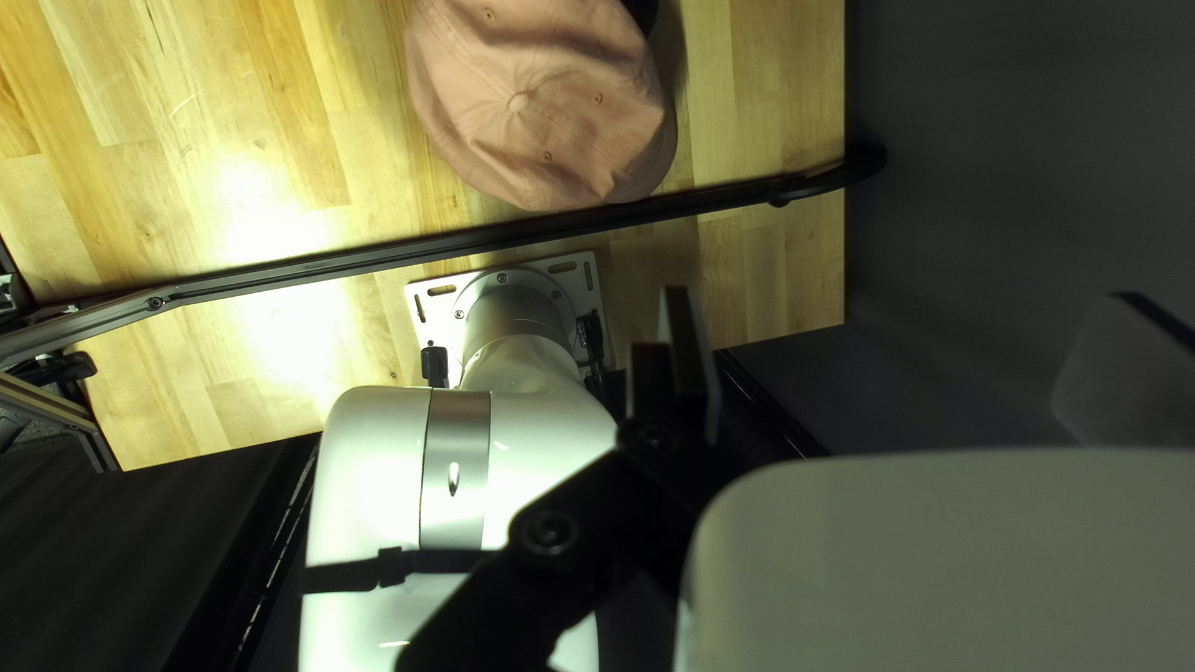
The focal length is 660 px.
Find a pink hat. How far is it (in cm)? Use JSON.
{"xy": [533, 80], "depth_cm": 44.1}
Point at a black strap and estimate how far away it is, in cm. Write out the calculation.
Pixel: (342, 577)
Edges: (301, 584), (480, 550)
Size in pixels = √((480 - 301)² + (584 - 550)²) = 182 px
Physical size ≈ 9.7 cm
Depth = focal length · physical size / size in pixels = 660 · 9.7 / 182 = 35.2 cm
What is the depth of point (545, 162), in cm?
51.0
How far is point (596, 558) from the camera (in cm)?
9.2
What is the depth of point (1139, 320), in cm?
12.5
